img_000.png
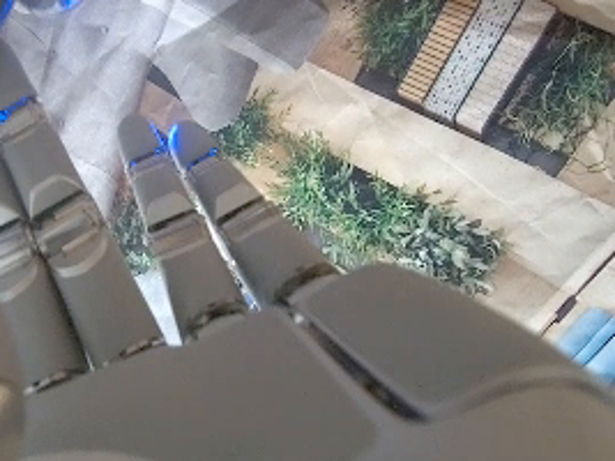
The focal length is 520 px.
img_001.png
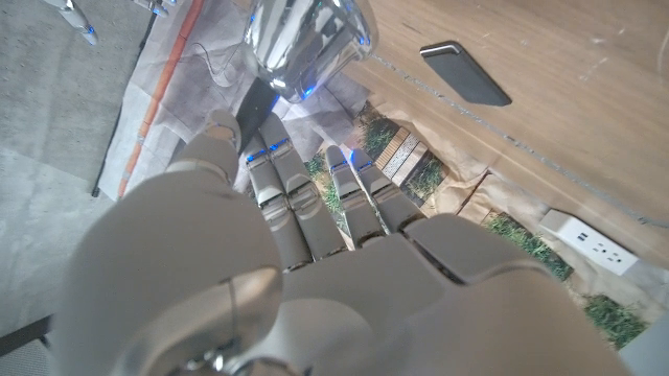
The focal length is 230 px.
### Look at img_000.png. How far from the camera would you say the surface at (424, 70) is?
~604 mm.

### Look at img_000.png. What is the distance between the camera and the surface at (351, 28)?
~602 mm.

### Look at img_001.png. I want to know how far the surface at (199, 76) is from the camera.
~765 mm.

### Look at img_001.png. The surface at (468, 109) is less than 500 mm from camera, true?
Yep.

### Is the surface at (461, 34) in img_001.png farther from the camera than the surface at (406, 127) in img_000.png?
Nope.

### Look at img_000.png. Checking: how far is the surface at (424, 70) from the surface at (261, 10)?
~193 mm.

